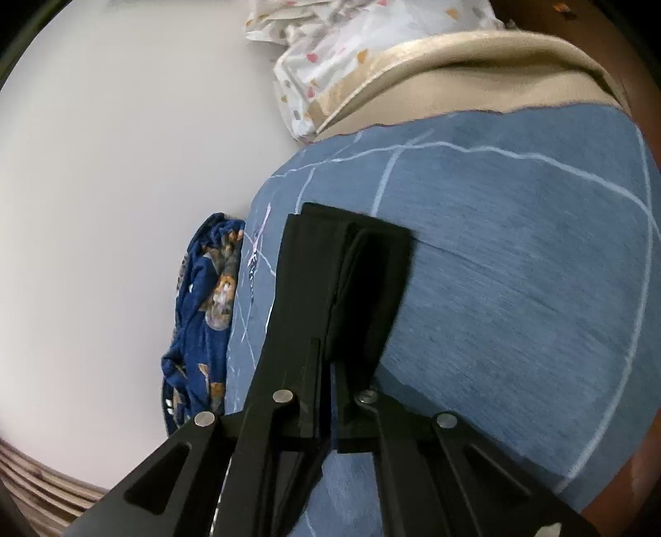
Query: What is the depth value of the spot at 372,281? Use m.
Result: 0.108
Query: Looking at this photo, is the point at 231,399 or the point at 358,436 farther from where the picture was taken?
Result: point at 231,399
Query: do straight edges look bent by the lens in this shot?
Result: yeah, strong fisheye distortion
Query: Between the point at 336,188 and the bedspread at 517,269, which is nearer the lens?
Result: bedspread at 517,269
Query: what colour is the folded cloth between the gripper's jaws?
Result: black
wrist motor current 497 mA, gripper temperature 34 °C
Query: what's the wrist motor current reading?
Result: 497 mA
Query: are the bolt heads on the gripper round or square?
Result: round
